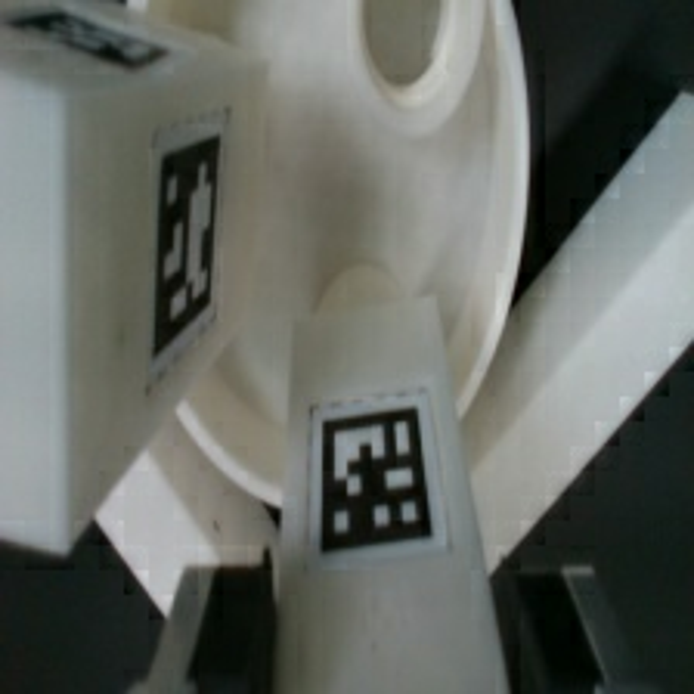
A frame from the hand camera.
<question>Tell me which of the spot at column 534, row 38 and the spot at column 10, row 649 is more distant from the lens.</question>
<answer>the spot at column 10, row 649</answer>
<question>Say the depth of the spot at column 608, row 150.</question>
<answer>0.152 m</answer>
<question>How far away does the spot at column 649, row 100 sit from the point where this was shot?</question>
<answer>0.149 m</answer>
